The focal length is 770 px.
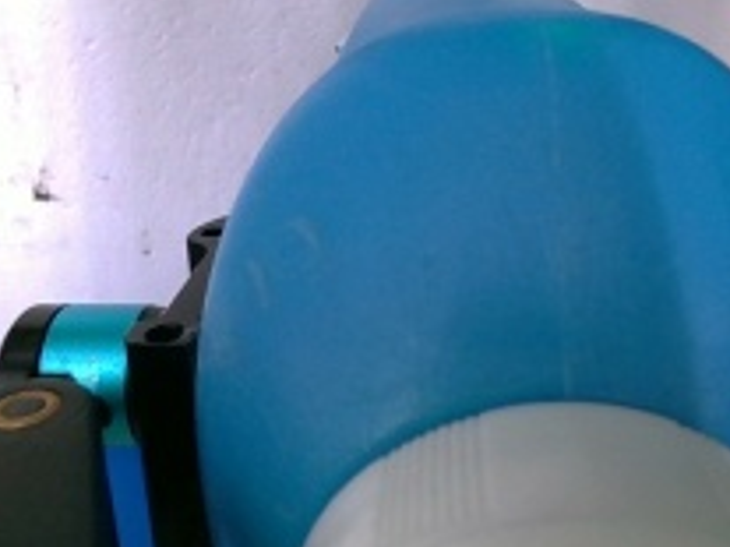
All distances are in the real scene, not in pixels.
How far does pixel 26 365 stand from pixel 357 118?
0.054 meters

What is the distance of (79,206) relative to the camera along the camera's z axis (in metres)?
0.288

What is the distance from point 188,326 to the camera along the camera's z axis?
9.9cm

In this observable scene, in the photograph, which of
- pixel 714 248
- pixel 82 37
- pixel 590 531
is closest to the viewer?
pixel 590 531

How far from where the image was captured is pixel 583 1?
0.837 feet

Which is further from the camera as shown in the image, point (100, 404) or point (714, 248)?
point (100, 404)

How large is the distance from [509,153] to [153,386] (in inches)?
2.05

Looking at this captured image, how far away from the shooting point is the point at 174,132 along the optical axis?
277 millimetres

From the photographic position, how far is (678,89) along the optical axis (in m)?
0.077

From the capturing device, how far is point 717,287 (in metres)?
0.073

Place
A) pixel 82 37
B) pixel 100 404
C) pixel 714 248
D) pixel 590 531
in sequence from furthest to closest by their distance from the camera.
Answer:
pixel 82 37 → pixel 100 404 → pixel 714 248 → pixel 590 531

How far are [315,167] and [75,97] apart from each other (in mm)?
222

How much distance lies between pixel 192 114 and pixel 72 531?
0.224m

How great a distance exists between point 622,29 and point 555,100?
0.039 feet

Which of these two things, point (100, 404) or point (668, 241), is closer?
point (668, 241)

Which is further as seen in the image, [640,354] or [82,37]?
[82,37]

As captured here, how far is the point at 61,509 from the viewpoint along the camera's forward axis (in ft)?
0.228

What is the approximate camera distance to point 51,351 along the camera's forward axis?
9.9cm

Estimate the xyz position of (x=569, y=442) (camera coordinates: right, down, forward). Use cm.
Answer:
(1.7, 1.4, 6.3)

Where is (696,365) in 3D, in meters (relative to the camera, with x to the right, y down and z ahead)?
(0.032, 0.009, 0.071)

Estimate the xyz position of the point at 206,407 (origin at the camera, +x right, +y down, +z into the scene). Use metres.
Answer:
(-0.017, 0.014, 0.083)

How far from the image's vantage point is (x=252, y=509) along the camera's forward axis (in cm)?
7.9
